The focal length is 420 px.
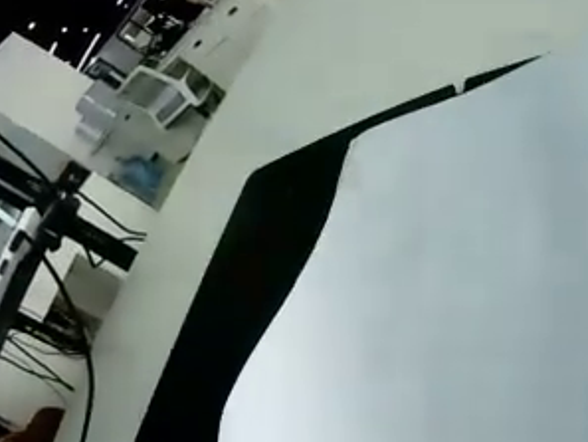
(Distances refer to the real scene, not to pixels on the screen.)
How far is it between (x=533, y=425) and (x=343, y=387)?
2.91 inches

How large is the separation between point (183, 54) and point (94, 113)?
1.223 meters

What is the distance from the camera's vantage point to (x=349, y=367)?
0.148 meters

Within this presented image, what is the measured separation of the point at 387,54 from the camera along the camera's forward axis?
30.3 cm

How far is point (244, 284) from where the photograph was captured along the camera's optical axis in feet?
0.799

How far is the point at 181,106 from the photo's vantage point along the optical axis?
294.0 centimetres

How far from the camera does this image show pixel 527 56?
18.6cm

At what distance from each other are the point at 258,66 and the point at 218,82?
2.309 metres

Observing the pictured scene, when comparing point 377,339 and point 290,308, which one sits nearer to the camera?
point 377,339

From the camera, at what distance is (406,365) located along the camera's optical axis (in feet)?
0.428

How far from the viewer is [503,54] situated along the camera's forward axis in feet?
0.663

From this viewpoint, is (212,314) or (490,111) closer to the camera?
(490,111)

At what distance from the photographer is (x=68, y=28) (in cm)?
440.1

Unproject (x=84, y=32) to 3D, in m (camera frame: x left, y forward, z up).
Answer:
(2.465, 4.520, 2.583)

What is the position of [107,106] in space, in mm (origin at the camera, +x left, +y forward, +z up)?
(1501, 3229, 1049)

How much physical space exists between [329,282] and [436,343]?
0.229ft

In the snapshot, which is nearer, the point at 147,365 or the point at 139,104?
the point at 147,365

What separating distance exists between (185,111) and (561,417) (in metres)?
3.221

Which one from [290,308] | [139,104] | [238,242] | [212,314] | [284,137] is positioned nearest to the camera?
[290,308]

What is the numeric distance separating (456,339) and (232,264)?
172 mm

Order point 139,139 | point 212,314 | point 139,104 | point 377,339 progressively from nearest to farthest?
point 377,339 → point 212,314 → point 139,104 → point 139,139

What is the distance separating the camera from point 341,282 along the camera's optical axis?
183 millimetres

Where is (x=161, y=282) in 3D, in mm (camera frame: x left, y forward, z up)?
(115, 347, -52)
